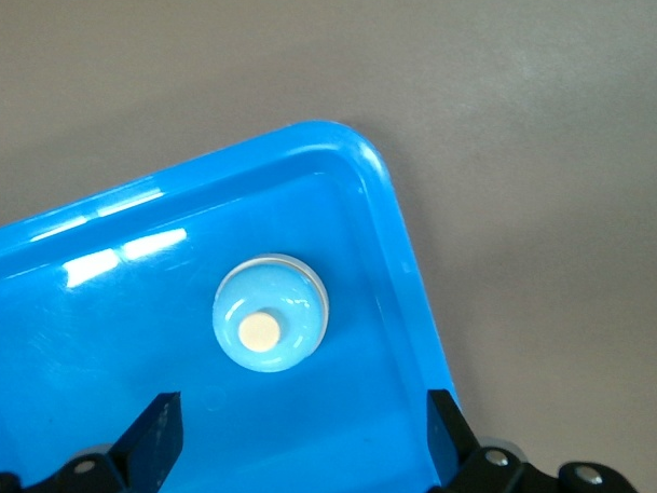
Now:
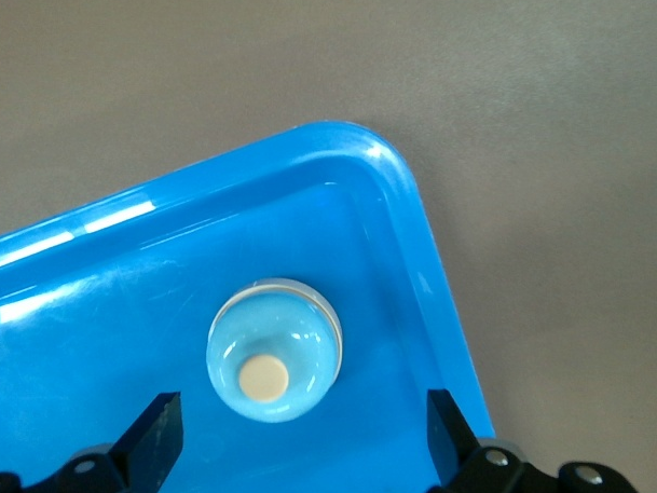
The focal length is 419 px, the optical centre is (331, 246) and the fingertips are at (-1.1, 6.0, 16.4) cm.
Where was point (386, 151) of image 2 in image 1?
[364, 147]
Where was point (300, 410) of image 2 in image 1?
[290, 362]
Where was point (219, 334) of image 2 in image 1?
[223, 299]
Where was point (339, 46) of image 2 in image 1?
[329, 57]
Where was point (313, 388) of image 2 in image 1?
[301, 344]
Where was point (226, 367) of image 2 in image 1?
[228, 324]
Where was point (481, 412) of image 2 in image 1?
[445, 376]
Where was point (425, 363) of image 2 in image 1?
[398, 331]
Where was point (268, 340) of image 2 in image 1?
[264, 303]
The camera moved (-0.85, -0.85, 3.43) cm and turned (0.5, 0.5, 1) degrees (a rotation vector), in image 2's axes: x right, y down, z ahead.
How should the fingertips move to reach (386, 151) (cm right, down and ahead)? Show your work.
In image 1: (364, 147)
Lens distortion: small
Corrected for the turn = (364, 147) rotated by (-0.5, -0.5, -1) degrees = (359, 150)
Disparity in x = 359 - 386 = -27 px
Pixels from centre = 359 - 331 = 28 px
Depth = (focal length * move right - pixels from centre * move ahead) / disparity = (419 * (-0.85) - 28 * 3.43) / (-27) = (-356.15 - 96.04) / (-27) = -452.19 / (-27) = 16.7 cm
Right of the camera = (x - centre x) * depth / focal length = (386 - 331) * 16.7 / 419 = 2.2 cm
Down from the camera = (y - centre y) * depth / focal length = (151 - 246) * 16.7 / 419 = -3.8 cm
From the fingertips = (right, down, depth) - fingertips = (2.2, -3.8, 16.7) - (-1.1, 6.0, 16.4) = (3.3, -9.8, 0.3) cm
Between the fingers? no
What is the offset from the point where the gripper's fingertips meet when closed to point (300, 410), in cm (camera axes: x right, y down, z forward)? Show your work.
In image 1: (290, 362)
Lens distortion: small
Corrected for the turn = (290, 362) rotated by (-0.5, -0.5, -1) degrees = (288, 367)
Disparity in y = 367 - 410 = -43 px
Pixels from centre = 367 - 246 = 121 px
Depth = (focal length * move down - pixels from centre * move ahead) / disparity = (419 * (-0.85) - 121 * 3.43) / (-43) = (-356.15 - 415.03) / (-43) = -771.18 / (-43) = 17.9 cm
Right of the camera = (x - centre x) * depth / focal length = (300 - 331) * 17.9 / 419 = -1.3 cm
Down from the camera = (y - centre y) * depth / focal length = (410 - 246) * 17.9 / 419 = 7.0 cm
From the fingertips = (right, down, depth) - fingertips = (-1.3, 7.0, 17.9) - (-1.1, 6.0, 16.4) = (-0.2, 1.0, 1.5) cm
Between the fingers? maybe
